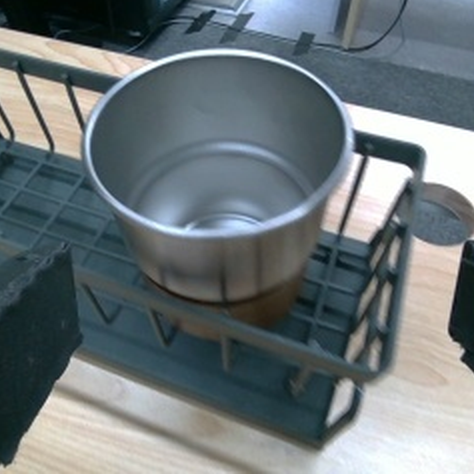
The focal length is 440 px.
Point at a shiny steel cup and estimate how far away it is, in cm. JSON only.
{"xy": [217, 133], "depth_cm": 17.0}
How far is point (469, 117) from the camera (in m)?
1.29
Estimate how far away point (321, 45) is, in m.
1.51
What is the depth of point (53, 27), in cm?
148.0
